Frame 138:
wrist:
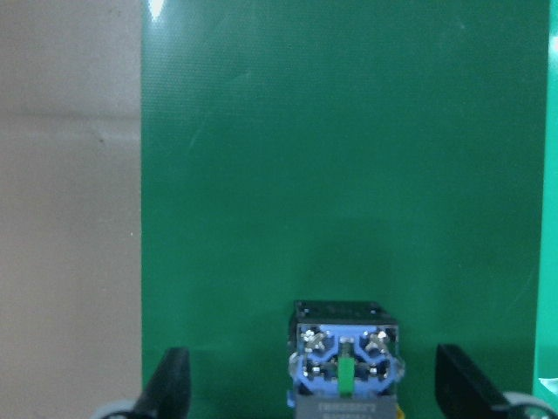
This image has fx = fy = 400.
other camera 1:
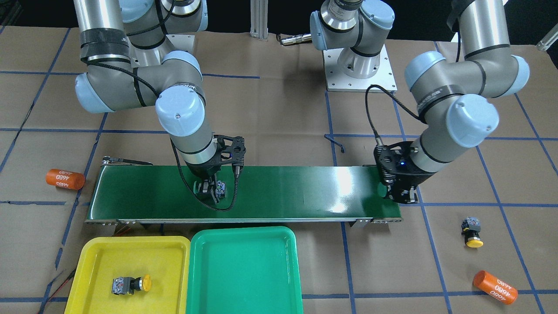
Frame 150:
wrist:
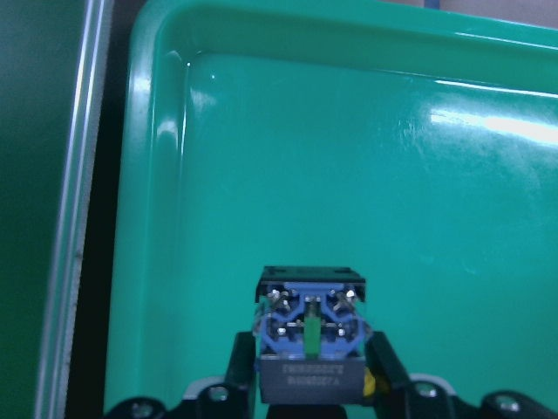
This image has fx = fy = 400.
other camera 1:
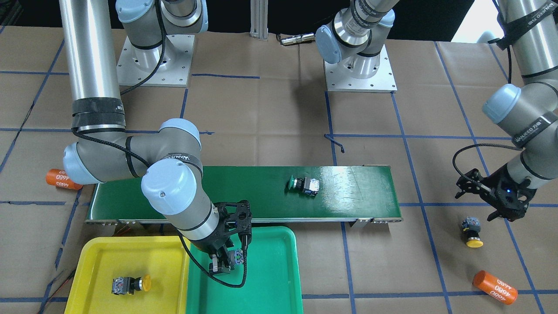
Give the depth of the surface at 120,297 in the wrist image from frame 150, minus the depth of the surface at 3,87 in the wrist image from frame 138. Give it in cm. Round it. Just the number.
-4
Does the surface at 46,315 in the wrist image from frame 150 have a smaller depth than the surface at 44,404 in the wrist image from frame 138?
yes
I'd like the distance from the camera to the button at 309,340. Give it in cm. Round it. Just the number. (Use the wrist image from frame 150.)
13
